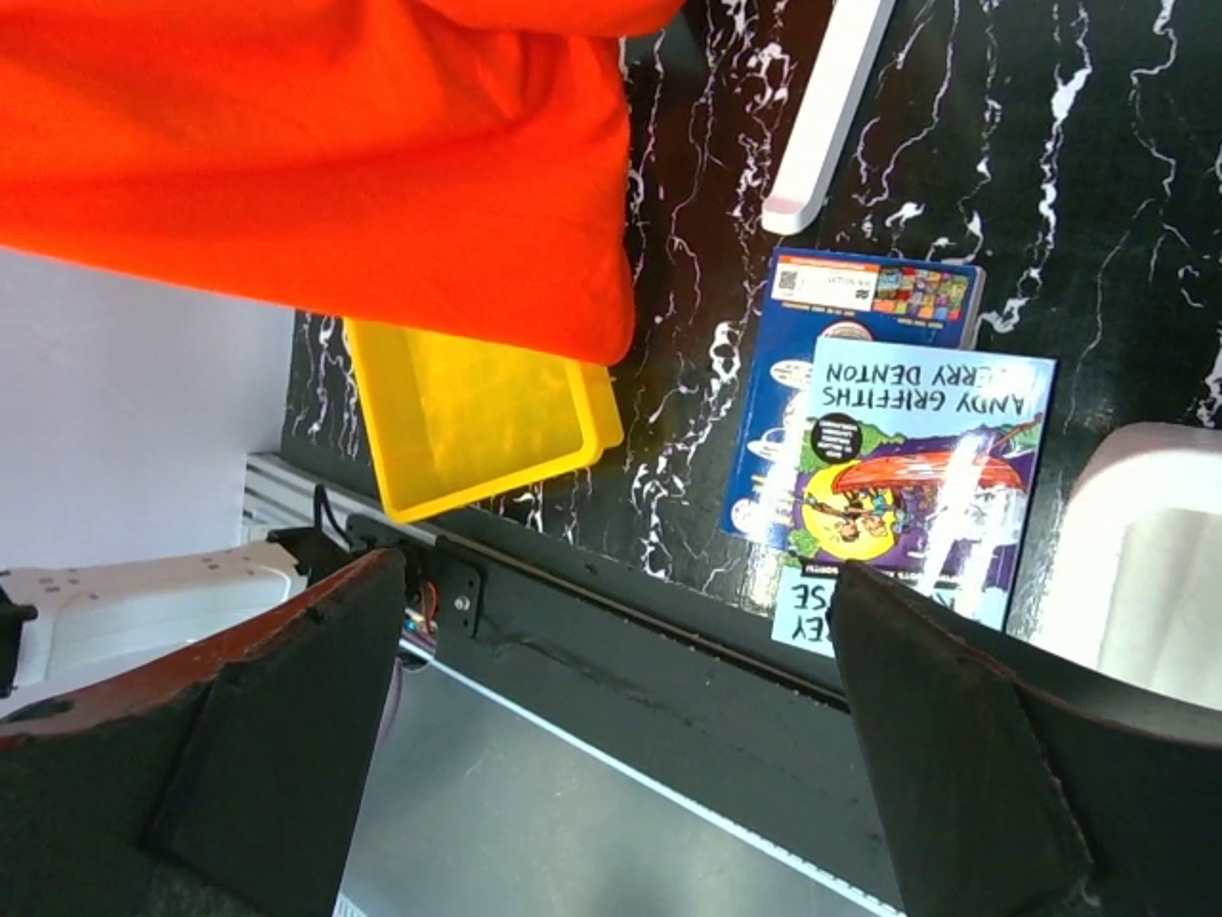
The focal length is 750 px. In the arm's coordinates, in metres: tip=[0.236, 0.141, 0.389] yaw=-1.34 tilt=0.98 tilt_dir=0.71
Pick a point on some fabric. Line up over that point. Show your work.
Fabric: at (384, 161)
Going straight down, the gripper lands at: (949, 476)
Error right in the image ~ -0.237 m
Error up in the image ~ 0.169 m
Image right, in the arm's axes = (cos(yaw), sin(yaw)) = (cos(-1.34), sin(-1.34)) = (0.229, -0.973)
Image up, in the arm's axes = (-sin(yaw), cos(yaw)) = (0.973, 0.229)
Move = error right * image right + error up * image up = -0.237 * (0.229, -0.973) + 0.169 * (0.973, 0.229) = (0.110, 0.269) m
Goal = tip + move = (0.236, 0.141) + (0.110, 0.269) = (0.346, 0.410) m
Length of the move = sqrt(0.110**2 + 0.269**2) = 0.291 m
Already lined up (within 0.02 m)? 0.291 >= 0.02, so no
